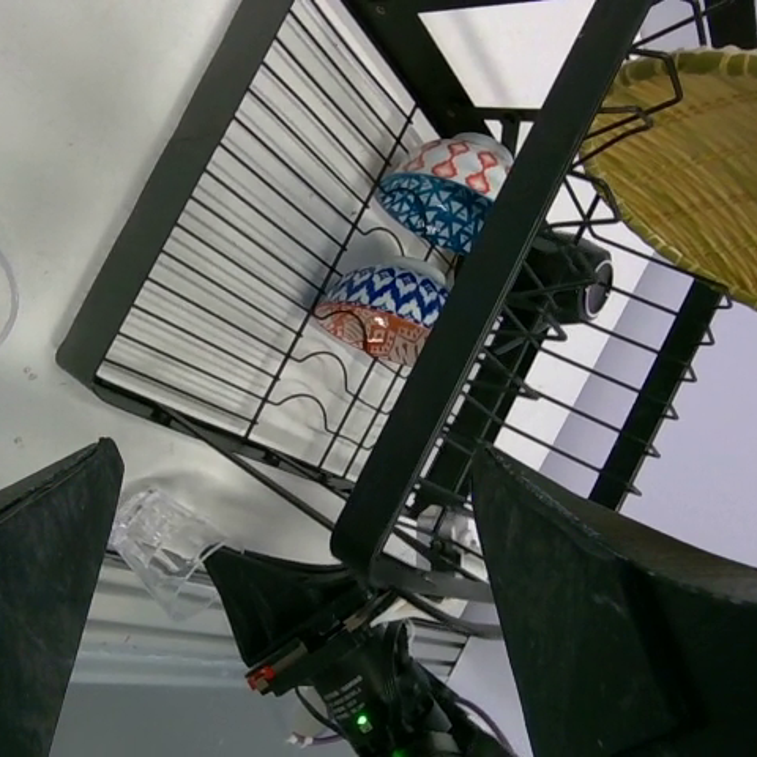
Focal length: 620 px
Do we move right or left to line up with the yellow plate @ column 716, row 172? Tell me briefly. Right!
If the end effector travels 0.14 m straight along where it's pointed, does it stop short of the blue bowl @ column 448, row 190? yes
The blue bowl @ column 448, row 190 sits on which side of the fingers, left or right? Answer in a sentence. I'm going with right.
is the dish rack @ column 525, row 205 more right than the gripper fingers yes
Approach-axis distance from fingertips to the dish rack @ column 525, row 205, please. In m, please. Tell me briefly. 0.086 m in the pointing direction.
